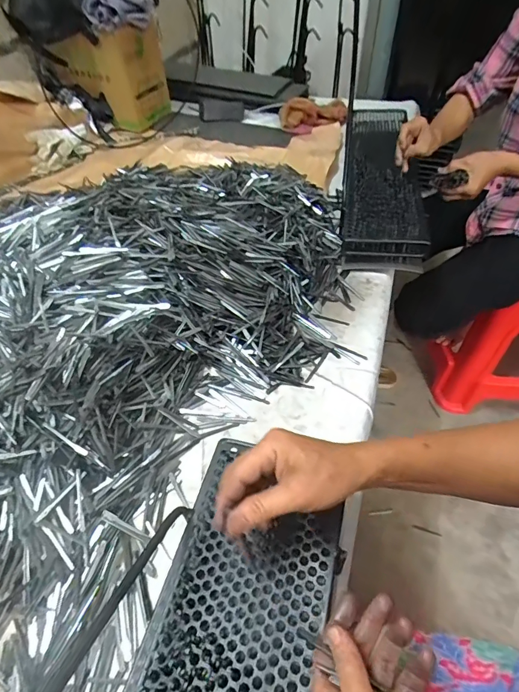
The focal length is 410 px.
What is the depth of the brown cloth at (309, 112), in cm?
115.2
